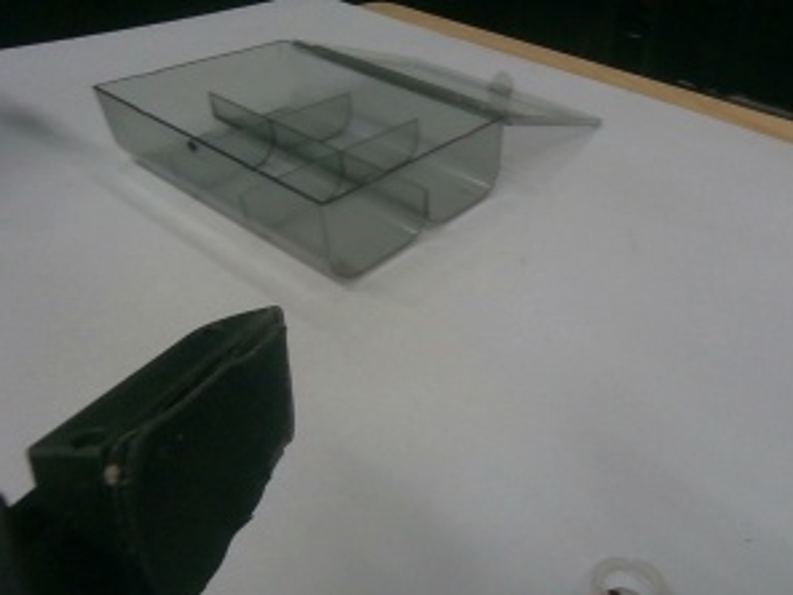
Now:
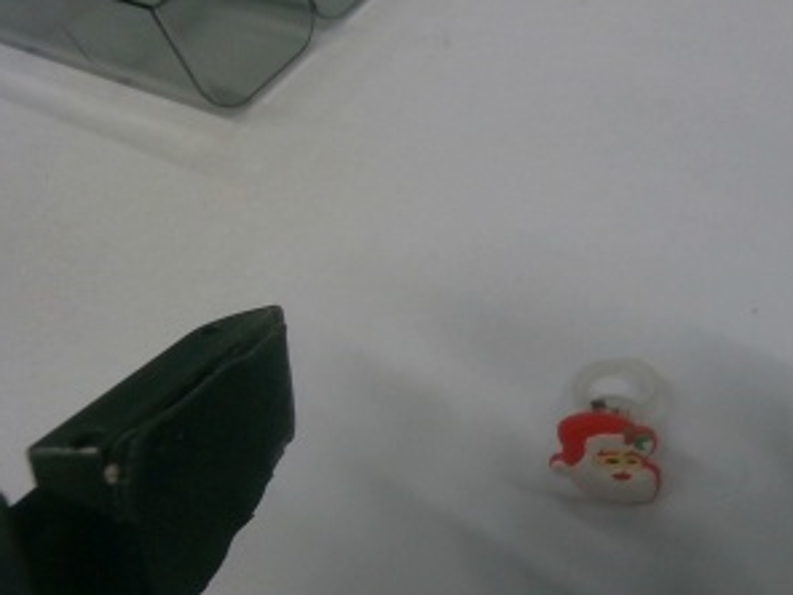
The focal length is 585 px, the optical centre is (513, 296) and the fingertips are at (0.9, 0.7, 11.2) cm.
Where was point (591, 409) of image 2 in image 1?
out of view
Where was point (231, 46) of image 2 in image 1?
[355, 229]
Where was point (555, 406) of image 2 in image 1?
[574, 588]
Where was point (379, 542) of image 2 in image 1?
out of view
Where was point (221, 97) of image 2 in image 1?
[340, 267]
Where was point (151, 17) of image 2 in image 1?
[316, 206]
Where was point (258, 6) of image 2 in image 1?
[382, 202]
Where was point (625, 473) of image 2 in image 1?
out of view
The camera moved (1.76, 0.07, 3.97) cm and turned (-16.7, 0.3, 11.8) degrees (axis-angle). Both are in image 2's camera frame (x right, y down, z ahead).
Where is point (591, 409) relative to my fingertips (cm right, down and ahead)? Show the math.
Same point in image 1: out of view, so can't triangulate
Depth ≈ 14.0 cm
Right of the camera = (x − centre x) × depth / focal length = (591 − 513) × 14.0 / 585 = 1.9 cm
Down from the camera = (y − centre y) × depth / focal length = (409 − 296) × 14.0 / 585 = 2.7 cm
From the fingertips = (right, down, depth) − fingertips = (1.9, 2.7, 14.0) − (0.9, 0.7, 11.2) = (1.0, 2.0, 2.8) cm
Would the fingertips close on that exact spot? no
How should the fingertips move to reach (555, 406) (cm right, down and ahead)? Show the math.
Same point in image 1: (574, 588)
Lens distortion: small
Without the rotation = (574, 588) rotated by (16.7, -0.3, -11.8) degrees = (602, 382)
Shift in x = 602 − 555 = 47 px
Pixels from centre = 602 − 513 = 89 px
Depth = (focal length × move right − pixels from centre × move ahead) / shift = (585 × 1.76 − 89 × 3.97) / 47 = (1029.6 − 353.33) / 47 = 676.27 / 47 = 14.4 cm
Right of the camera = (x − centre x) × depth / focal length = (555 − 513) × 14.4 / 585 = 1.0 cm
Down from the camera = (y − centre y) × depth / focal length = (406 − 296) × 14.4 / 585 = 2.7 cm
From the fingertips = (right, down, depth) − fingertips = (1.0, 2.7, 14.4) − (0.9, 0.7, 11.2) = (0.1, 2.0, 3.2) cm
Would the fingertips close on that exact spot? no
